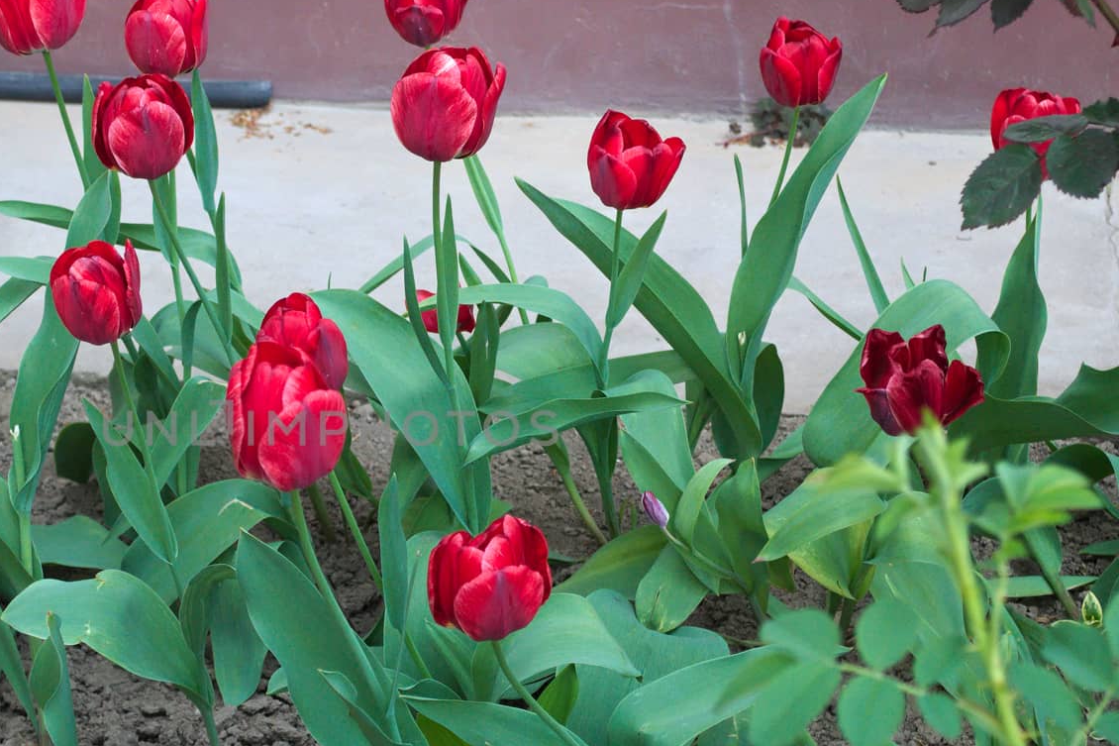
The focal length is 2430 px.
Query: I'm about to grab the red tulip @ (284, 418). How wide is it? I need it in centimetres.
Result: I'd put it at 4.8 cm.
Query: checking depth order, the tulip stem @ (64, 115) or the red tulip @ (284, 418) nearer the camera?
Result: The red tulip is nearer the lens.
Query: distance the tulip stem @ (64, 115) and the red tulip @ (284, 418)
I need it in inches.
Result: I'd say 17.3 in.
